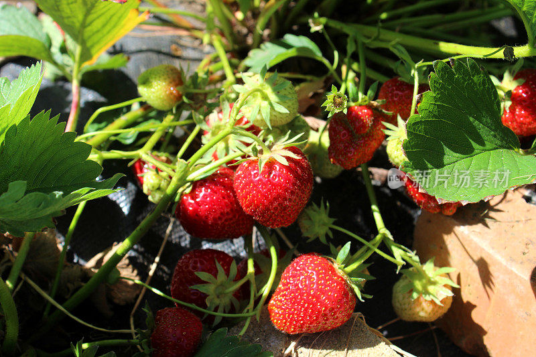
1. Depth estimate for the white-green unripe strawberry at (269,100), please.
From the viewpoint of this photo, the white-green unripe strawberry at (269,100) is 0.261 m away.
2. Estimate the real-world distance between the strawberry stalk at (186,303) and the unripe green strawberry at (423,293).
The real-world distance between the strawberry stalk at (186,303) and the unripe green strawberry at (423,293) is approximately 0.098 m.
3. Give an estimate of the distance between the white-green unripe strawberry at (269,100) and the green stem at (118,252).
The direct distance between the white-green unripe strawberry at (269,100) and the green stem at (118,252) works out to 0.086 m.
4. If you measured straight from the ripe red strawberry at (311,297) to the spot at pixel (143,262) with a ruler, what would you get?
As the crow flies, the ripe red strawberry at (311,297) to the spot at pixel (143,262) is 0.093 m.
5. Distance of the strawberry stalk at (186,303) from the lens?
The strawberry stalk at (186,303) lies at roughly 0.249 m from the camera.
